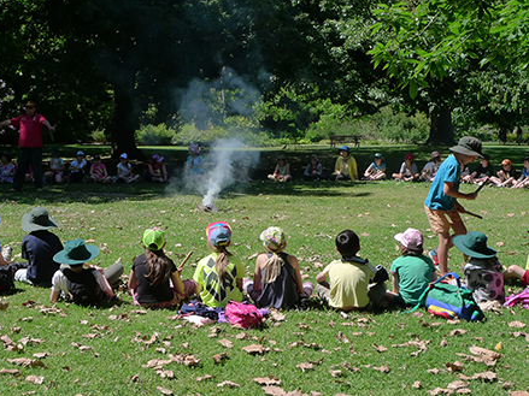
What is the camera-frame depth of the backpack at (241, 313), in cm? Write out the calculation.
Edge pixels: (224, 313), (263, 317)
Actual size parallel to the image plane ≈ 38.6 cm
Size in the image = √((263 - 224)² + (317 - 313)²) = 39 px
Focal length ≈ 560 px
Distance from the camera = focal length × actual size / size in the image = 560 × 38.6 / 39 = 554.3 cm
